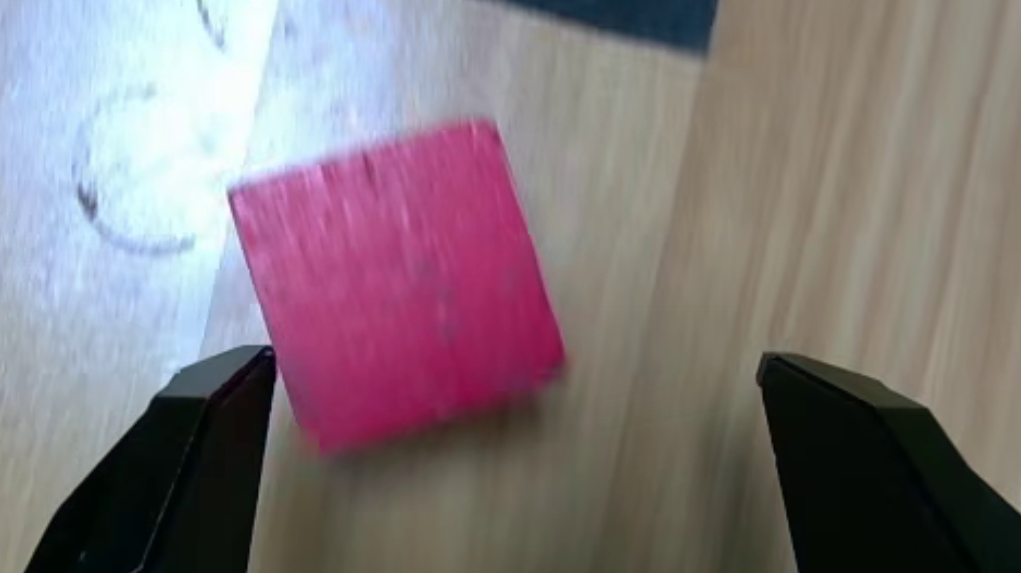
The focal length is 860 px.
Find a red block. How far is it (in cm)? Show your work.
Location: (394, 263)
Edges: (360, 152), (440, 419)
Apparent size = √((440 − 360)² + (419 − 152)²) = 279 px
True size ≈ 3.9 cm
Distance from the camera = focal length × true size ÷ apparent size = 860 × 3.9 ÷ 279 = 12.0 cm
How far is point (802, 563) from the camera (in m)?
0.111
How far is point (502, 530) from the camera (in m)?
0.159
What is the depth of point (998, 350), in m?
0.164
